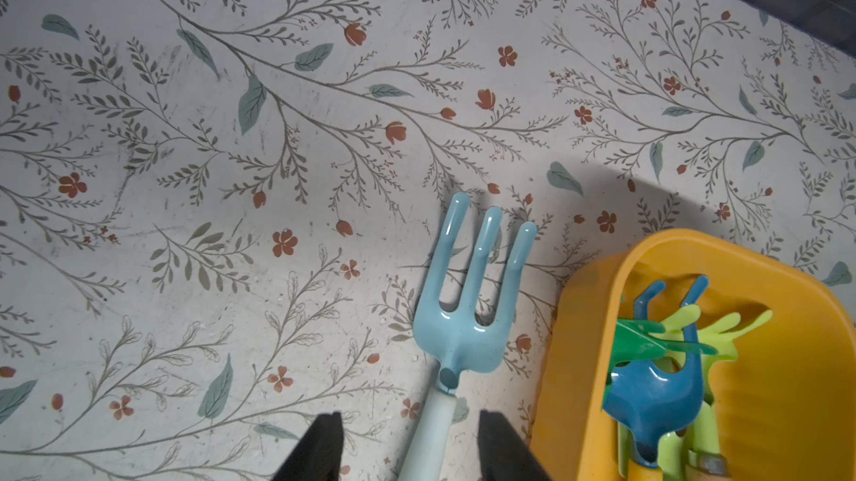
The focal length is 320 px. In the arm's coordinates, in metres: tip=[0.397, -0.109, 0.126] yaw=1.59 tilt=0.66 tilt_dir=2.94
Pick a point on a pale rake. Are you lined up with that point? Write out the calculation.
Pale rake: at (463, 329)
Where the gripper would land, going straight down: (377, 366)
Gap right in the picture ≈ 0.055 m
Gap up in the picture ≈ 0.021 m
Picture right, in the arm's axes = (cos(yaw), sin(yaw)) = (cos(1.59), sin(1.59)) = (-0.019, 1.000)
Picture up, in the arm's axes = (-sin(yaw), cos(yaw)) = (-1.000, -0.019)
Move = gap right × picture right + gap up × picture up = 0.055 × (-0.019, 1.000) + 0.021 × (-1.000, -0.019) = (-0.022, 0.055) m
Goal = tip + move = (0.397, -0.109) + (-0.022, 0.055) = (0.375, -0.054) m
Length of the move = √((-0.022)² + 0.055²) = 0.059 m
Lined up (within 0.02 m)? 0.059 ≥ 0.02, so no
